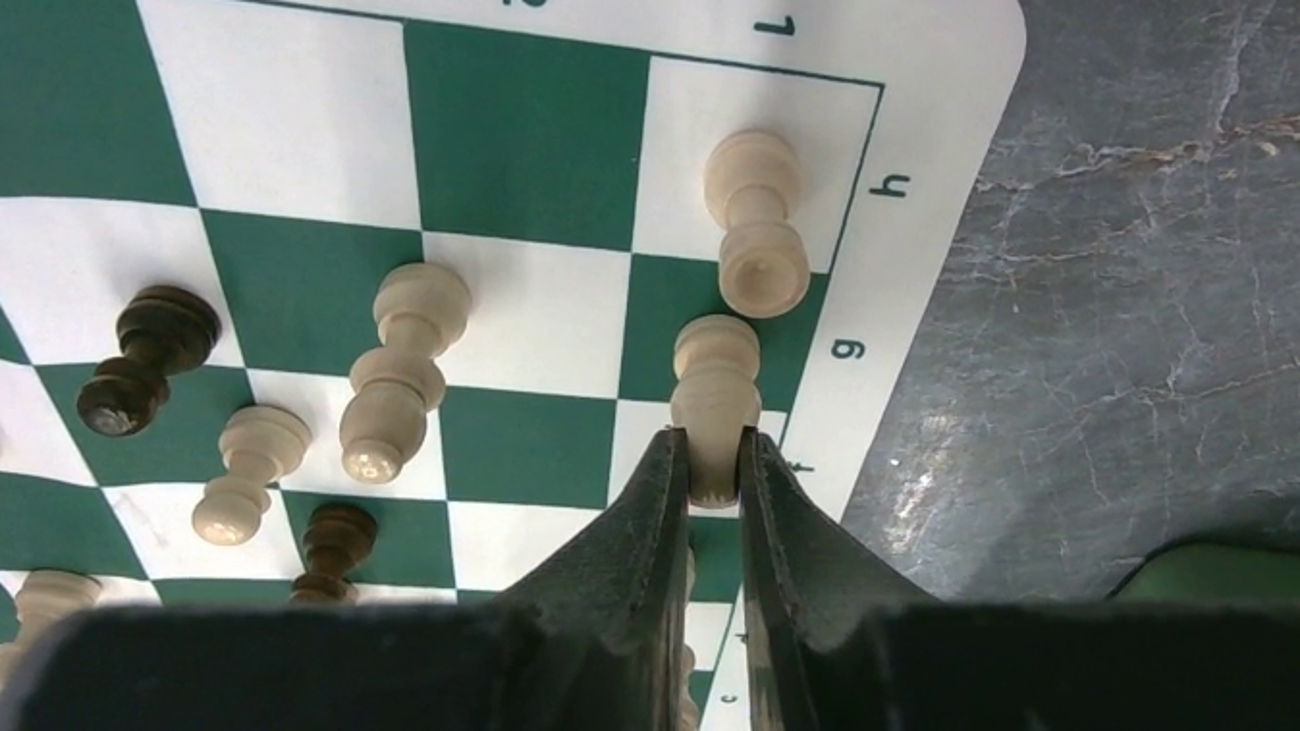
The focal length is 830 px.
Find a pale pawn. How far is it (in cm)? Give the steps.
Position in the image: (267, 436)
Edge pixels: (213, 543), (280, 409)
Span in pixels = sqrt((280 - 213)^2 + (543 - 409)^2) = 150 px
Physical span: about 2.9 cm
Depth = focal length * physical span / span in pixels = 830 * 2.9 / 150 = 16.0 cm
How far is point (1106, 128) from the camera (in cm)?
14.1
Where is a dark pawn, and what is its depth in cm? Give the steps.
Position in the image: (168, 328)
Edge pixels: (87, 425), (196, 297)
Span in pixels = sqrt((196 - 87)^2 + (425 - 297)^2) = 168 px
Physical span: about 2.8 cm
Depth = focal length * physical span / span in pixels = 830 * 2.8 / 168 = 13.8 cm
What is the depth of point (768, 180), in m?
0.133
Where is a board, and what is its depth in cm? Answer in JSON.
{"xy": [270, 89], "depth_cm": 12.8}
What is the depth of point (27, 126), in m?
0.129
